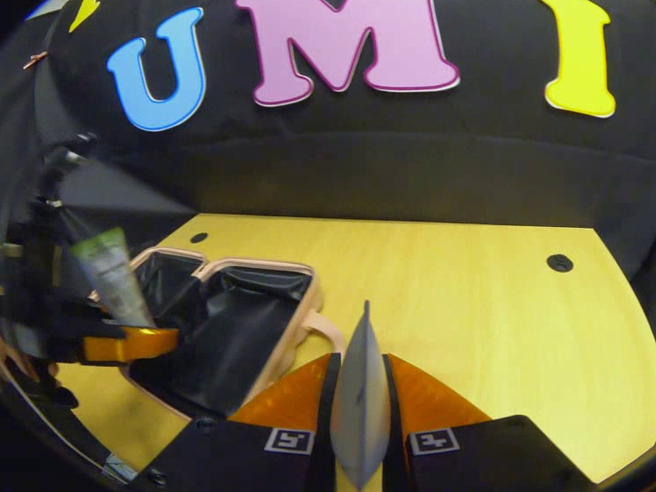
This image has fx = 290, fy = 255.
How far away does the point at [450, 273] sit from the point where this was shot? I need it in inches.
About 18.1 in from the camera.
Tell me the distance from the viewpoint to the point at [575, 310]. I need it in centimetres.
I'd estimate 30.9 cm.
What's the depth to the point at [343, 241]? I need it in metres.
Somewhere near 0.600 m.
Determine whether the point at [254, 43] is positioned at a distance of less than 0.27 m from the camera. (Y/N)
N
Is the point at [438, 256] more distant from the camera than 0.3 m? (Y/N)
Y
